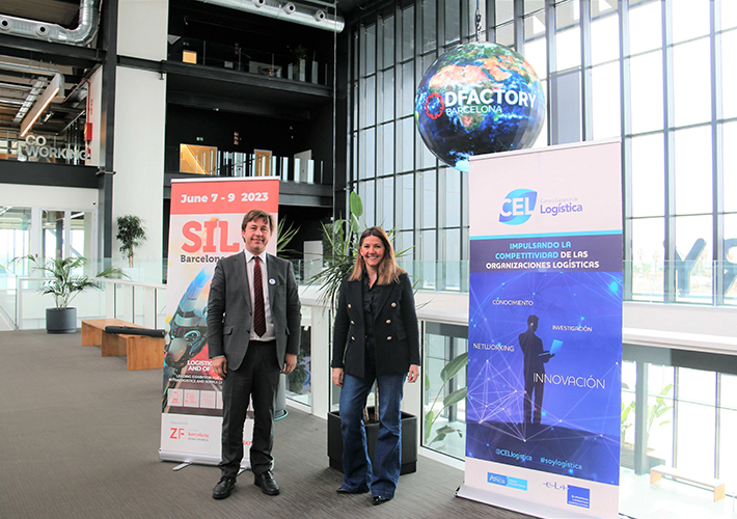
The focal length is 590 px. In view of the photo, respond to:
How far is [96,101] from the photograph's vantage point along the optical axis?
16.2m

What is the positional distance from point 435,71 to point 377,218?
1407 cm

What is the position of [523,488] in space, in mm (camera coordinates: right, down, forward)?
(759, 1120, 2885)

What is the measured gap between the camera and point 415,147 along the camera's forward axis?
16.2m

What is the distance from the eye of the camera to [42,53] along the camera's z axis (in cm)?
1474

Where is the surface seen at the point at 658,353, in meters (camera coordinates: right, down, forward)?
(1.35, 0.44, 2.74)

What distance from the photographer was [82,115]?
18969mm

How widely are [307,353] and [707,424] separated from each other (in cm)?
312

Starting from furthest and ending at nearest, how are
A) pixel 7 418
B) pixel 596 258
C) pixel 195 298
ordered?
1. pixel 7 418
2. pixel 195 298
3. pixel 596 258

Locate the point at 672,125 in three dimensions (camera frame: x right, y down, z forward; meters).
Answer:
(5.50, -2.44, 10.69)

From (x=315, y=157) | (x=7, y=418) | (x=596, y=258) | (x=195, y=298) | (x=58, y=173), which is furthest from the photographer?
(x=315, y=157)

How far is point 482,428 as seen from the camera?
3045 millimetres

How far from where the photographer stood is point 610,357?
266cm

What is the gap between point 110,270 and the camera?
1149 centimetres

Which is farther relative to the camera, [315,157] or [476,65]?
[315,157]

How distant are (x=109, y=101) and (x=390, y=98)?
24.9ft

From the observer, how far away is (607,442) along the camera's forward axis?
2658 millimetres

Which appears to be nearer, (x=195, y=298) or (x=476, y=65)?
(x=476, y=65)

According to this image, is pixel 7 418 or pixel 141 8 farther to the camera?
pixel 141 8

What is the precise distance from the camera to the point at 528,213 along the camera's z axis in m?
2.97

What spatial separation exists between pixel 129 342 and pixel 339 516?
4907 millimetres

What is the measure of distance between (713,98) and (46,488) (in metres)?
11.1

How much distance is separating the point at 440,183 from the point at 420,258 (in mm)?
2083
